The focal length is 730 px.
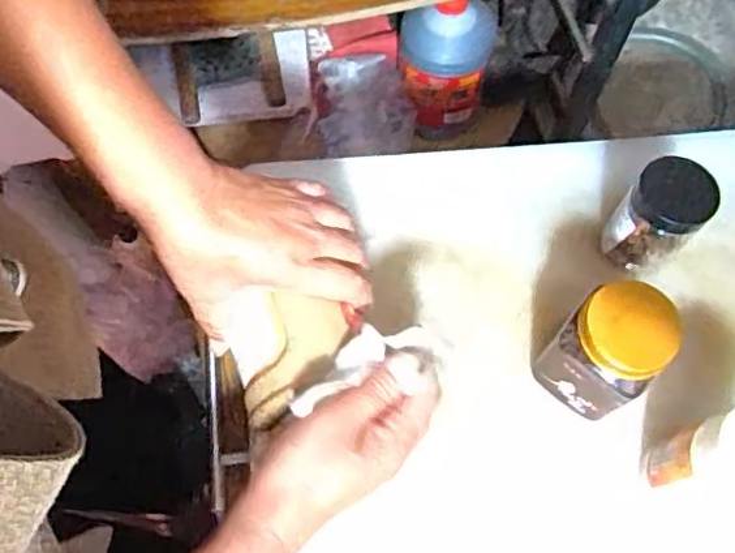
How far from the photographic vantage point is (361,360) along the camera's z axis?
433 mm

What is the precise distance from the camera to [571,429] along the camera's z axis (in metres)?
0.557

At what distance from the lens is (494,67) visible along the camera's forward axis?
3.695ft

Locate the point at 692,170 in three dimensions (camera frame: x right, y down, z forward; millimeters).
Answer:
(235, -77, 525)

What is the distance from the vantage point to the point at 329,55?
1114mm

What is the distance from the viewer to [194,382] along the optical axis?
128.8cm

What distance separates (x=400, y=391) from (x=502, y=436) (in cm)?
16.5

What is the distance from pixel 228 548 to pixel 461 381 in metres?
0.260

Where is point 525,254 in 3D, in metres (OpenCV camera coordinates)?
(0.130, -0.018, 0.595)

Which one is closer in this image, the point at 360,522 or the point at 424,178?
the point at 360,522

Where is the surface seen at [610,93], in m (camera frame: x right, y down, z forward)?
(0.415, -0.312, 1.239)

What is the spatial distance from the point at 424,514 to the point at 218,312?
0.734 ft

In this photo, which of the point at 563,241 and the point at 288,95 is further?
the point at 288,95

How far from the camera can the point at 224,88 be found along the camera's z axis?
93.6 cm

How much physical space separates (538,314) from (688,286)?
126 millimetres

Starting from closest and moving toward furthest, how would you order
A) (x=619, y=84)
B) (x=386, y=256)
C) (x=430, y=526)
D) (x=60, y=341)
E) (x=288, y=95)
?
(x=60, y=341) < (x=430, y=526) < (x=386, y=256) < (x=288, y=95) < (x=619, y=84)

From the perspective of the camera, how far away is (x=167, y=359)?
1257 mm

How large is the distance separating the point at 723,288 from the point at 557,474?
20.8 cm

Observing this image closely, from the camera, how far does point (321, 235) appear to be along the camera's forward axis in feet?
1.495

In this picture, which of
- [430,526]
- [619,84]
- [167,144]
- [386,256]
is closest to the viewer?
[167,144]

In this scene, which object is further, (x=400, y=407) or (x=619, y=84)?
(x=619, y=84)

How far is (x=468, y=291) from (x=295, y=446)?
0.244 m

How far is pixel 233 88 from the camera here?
938 millimetres
